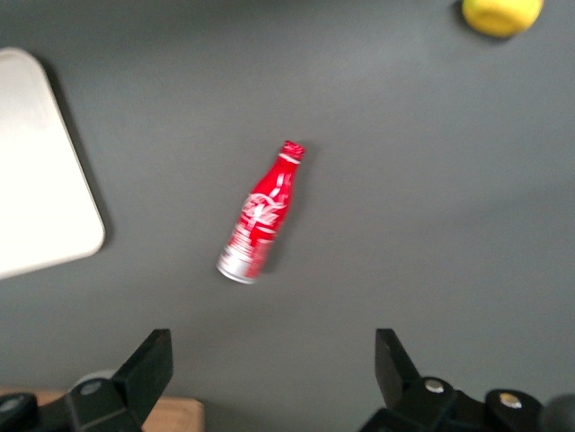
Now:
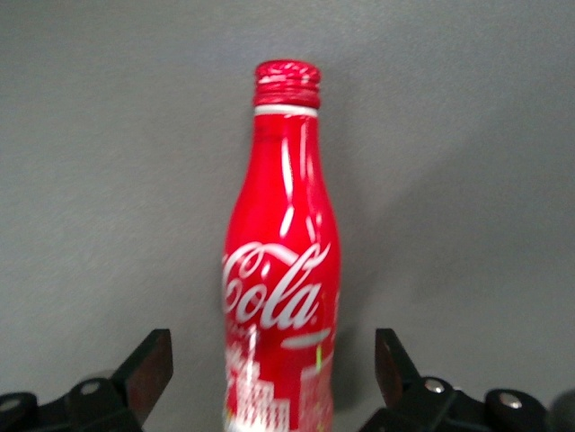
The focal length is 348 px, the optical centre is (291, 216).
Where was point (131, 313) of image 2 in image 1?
[206, 202]
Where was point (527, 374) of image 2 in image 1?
[340, 284]
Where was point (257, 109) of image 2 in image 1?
[279, 154]
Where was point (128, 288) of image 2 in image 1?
[209, 192]
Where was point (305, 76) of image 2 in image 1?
[297, 151]
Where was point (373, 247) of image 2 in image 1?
[301, 214]
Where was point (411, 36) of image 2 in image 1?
[343, 146]
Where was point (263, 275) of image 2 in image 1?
[261, 204]
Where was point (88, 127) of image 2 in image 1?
[220, 131]
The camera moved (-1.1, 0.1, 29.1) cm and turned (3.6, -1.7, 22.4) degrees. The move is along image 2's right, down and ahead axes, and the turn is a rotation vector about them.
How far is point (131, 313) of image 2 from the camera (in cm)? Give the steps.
Match in image 1: (206, 202)
Lens distortion: small
Without the rotation = (206, 202) rotated by (-3.6, 1.7, -22.4) degrees = (222, 255)
Disparity in x = 222 - 131 = 91 px
Pixels from centre = 222 - 291 = -69 px
Depth = (focal length * move right - pixels from centre * move ahead) / disparity = (348 * (-1.1) - (-69) * 29.1) / 91 = (-382.8 - (-2007.9)) / 91 = 1625.1 / 91 = 17.9 cm
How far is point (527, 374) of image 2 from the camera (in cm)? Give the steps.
Match in image 1: (340, 284)
Lens distortion: small
Without the rotation = (340, 284) rotated by (-3.6, 1.7, -22.4) degrees = (378, 280)
Disparity in x = 378 - 527 = -149 px
Pixels from centre = 378 - 291 = 87 px
Depth = (focal length * move right - pixels from centre * move ahead) / disparity = (348 * (-1.1) - 87 * 29.1) / (-149) = (-382.8 - 2531.7) / (-149) = -2914.5 / (-149) = 19.6 cm
